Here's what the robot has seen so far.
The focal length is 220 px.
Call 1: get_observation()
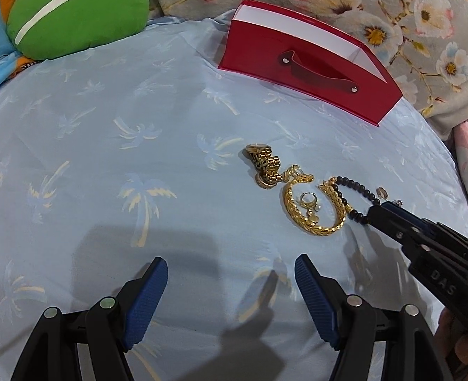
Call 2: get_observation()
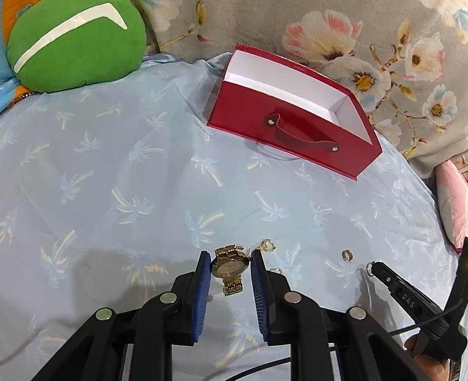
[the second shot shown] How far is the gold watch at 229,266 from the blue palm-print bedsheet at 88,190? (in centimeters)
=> Roughly 18.8 cm
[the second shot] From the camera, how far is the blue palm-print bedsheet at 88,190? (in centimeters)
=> Roughly 20.2 cm
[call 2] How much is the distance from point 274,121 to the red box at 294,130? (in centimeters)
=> Roughly 3.8 cm
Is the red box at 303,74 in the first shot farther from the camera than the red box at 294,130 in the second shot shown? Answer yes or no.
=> No
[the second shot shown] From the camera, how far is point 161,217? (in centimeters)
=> Roughly 21.5 cm
